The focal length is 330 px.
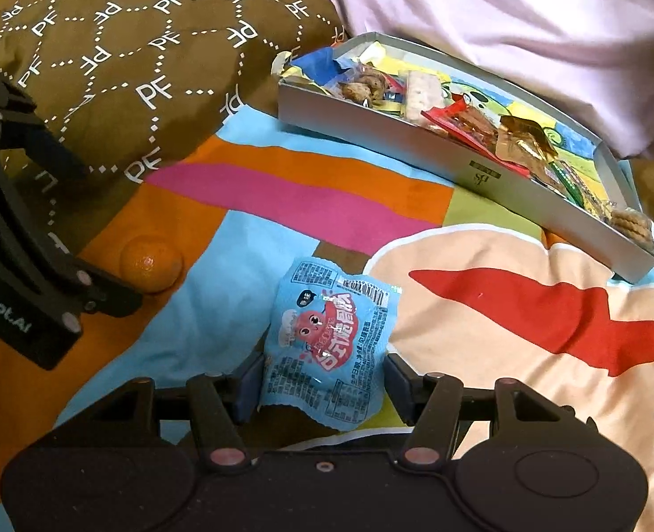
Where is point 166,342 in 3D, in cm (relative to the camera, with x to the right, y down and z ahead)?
(-8.6, 4.0, 15.9)

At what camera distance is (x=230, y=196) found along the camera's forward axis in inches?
8.04

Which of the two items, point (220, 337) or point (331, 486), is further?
point (220, 337)

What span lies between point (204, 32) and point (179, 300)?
240 millimetres

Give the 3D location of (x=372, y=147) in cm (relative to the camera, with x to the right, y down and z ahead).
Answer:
(3.4, -8.9, 23.7)

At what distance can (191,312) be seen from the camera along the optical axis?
173 mm

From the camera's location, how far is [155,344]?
0.156m

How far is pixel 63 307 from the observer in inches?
2.96

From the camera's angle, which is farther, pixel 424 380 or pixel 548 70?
pixel 548 70

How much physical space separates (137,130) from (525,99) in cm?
43.5

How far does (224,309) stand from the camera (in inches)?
6.94

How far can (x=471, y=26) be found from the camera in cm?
31.5

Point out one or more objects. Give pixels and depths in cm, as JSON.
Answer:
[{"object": "shallow grey cardboard tray", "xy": [477, 166], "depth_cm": 20.5}]

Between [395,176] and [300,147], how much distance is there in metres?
0.077

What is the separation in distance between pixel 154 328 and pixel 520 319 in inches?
8.27

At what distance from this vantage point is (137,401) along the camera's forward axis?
0.073m

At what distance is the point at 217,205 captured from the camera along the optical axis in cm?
20.0
